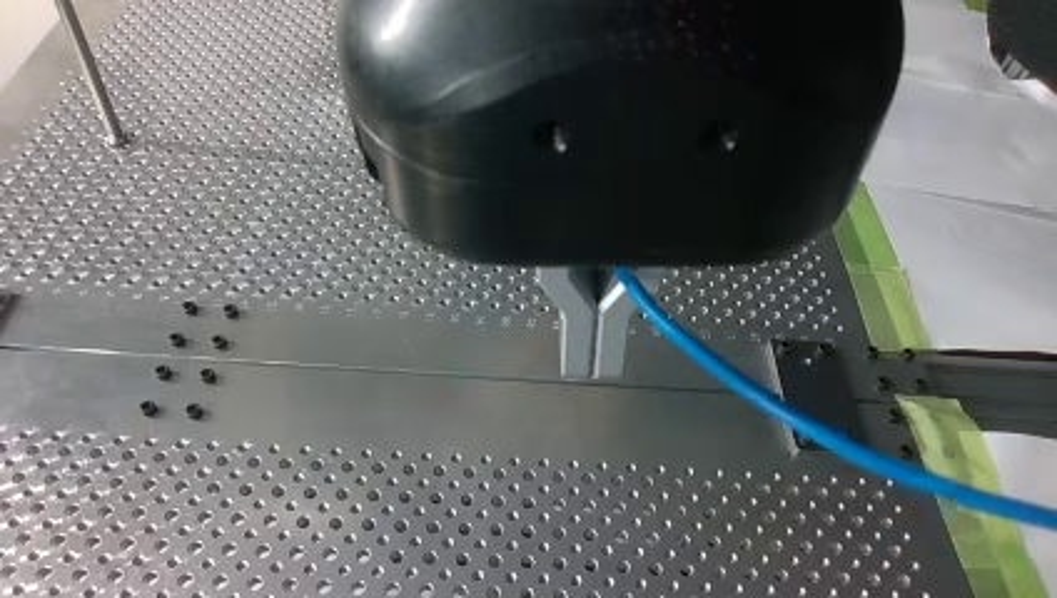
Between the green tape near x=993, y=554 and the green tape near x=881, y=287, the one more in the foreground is the green tape near x=993, y=554.
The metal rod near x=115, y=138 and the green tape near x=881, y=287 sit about 0.688 meters from each other.
